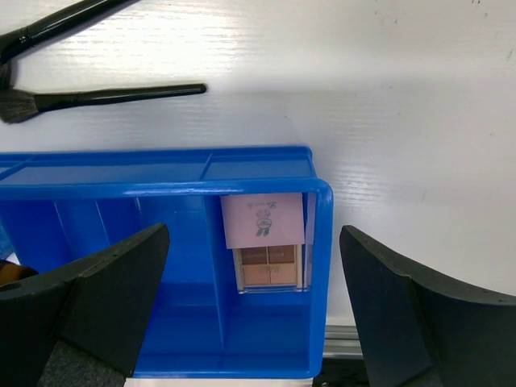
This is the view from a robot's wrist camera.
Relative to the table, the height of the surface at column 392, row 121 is 0.0 in.
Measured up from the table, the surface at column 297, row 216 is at 0.8 in.
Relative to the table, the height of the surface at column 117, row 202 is 1.3 in.
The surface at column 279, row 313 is 0.7 in above the table.
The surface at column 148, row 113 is 0.0 in above the table.
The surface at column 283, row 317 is 1.0 in above the table.
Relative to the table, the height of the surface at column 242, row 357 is 2.8 in.
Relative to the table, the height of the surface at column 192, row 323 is 1.2 in.
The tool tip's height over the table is 5.6 in.
